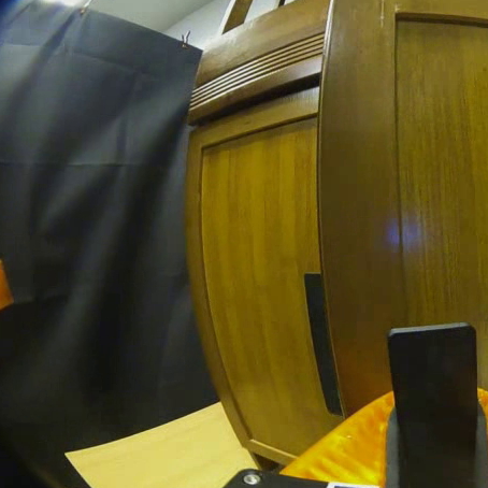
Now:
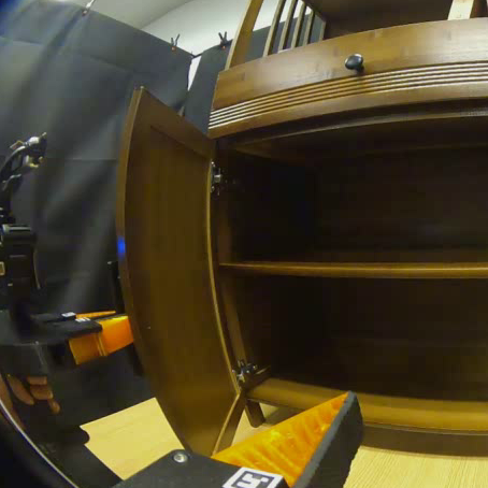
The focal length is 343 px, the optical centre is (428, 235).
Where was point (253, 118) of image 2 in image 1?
[238, 89]
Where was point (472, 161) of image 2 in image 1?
out of view
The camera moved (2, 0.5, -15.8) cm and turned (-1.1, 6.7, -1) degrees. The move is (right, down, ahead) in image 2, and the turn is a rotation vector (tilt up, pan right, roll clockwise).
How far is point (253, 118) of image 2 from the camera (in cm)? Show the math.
Same point in image 1: (238, 89)
Lens distortion: too large to triangulate
Estimated depth ≈ 42.6 cm
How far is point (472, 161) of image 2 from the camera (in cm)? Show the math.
Same point in image 1: out of view, so can't triangulate
Estimated depth ≈ 72.9 cm
